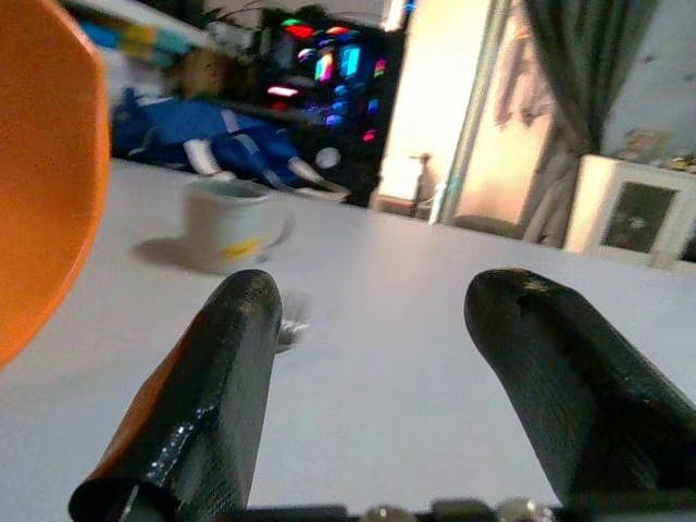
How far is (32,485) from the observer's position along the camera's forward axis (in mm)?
187

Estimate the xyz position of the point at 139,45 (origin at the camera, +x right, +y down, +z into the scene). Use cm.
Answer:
(-44.0, -44.2, 93.3)

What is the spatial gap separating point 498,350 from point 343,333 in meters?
0.270

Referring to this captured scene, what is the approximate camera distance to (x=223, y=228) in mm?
404

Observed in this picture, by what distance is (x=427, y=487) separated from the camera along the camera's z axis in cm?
22.2

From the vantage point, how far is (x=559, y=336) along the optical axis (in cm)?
7.2

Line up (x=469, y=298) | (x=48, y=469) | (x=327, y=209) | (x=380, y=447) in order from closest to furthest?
(x=469, y=298) < (x=48, y=469) < (x=380, y=447) < (x=327, y=209)

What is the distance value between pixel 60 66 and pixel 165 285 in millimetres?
221

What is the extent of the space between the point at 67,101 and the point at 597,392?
0.227 metres

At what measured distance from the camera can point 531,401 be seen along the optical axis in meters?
0.080

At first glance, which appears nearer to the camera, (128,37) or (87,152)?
(87,152)

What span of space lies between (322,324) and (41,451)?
20.3cm

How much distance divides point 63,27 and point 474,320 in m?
0.203

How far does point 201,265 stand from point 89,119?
0.230 meters

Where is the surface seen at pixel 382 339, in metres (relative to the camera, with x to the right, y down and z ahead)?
(0.028, 0.069, 0.356)

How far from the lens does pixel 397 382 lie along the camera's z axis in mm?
305

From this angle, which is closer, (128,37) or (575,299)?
(575,299)

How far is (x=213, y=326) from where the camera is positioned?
73mm

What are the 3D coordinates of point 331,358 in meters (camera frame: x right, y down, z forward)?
(-0.012, 0.075, 0.319)

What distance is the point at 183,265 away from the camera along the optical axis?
0.422 meters

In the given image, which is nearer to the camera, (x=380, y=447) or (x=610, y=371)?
(x=610, y=371)

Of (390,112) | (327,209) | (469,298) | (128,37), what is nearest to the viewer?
(469,298)

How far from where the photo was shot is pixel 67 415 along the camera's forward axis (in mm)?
225
